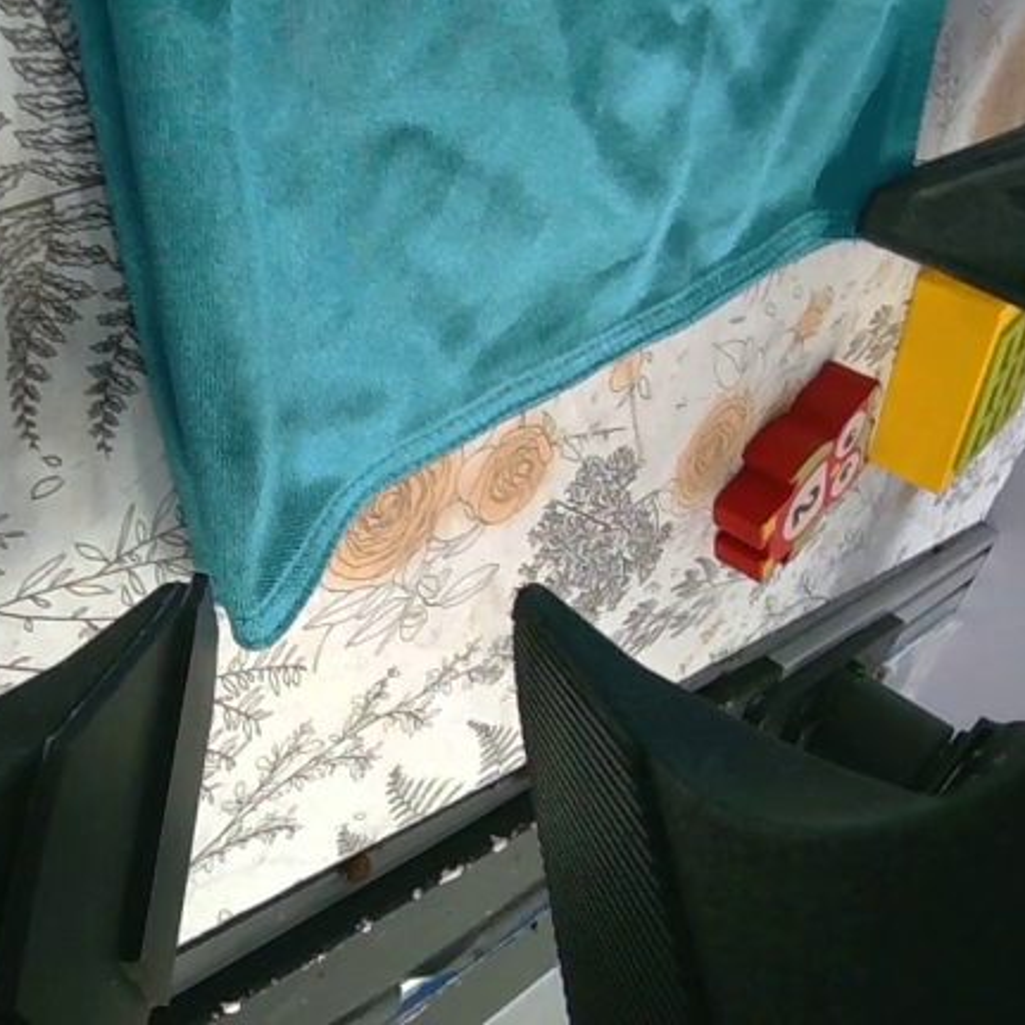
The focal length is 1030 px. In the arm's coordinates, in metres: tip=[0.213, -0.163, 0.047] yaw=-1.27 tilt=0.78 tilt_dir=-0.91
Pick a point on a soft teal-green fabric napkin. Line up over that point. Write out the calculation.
Soft teal-green fabric napkin: at (495, 110)
Spot straight below the gripper: (241, 507)
Gap right in the picture ≈ 0.063 m
Gap up in the picture ≈ 0.049 m
Picture right, in the arm's axes = (cos(yaw), sin(yaw)) = (cos(-1.27), sin(-1.27)) = (0.296, -0.955)
Picture up, in the arm's axes = (-sin(yaw), cos(yaw)) = (0.955, 0.296)
Move = gap right * picture right + gap up * picture up = 0.063 * (0.296, -0.955) + 0.049 * (0.955, 0.296) = (0.065, -0.046) m
Target = tip + move = (0.213, -0.163) + (0.065, -0.046) = (0.278, -0.209) m
Distance to move = sqrt(0.065^2 + (-0.046)^2) = 0.080 m
Lined up to begin with (within 0.02 m)? 0.080 >= 0.02, so no
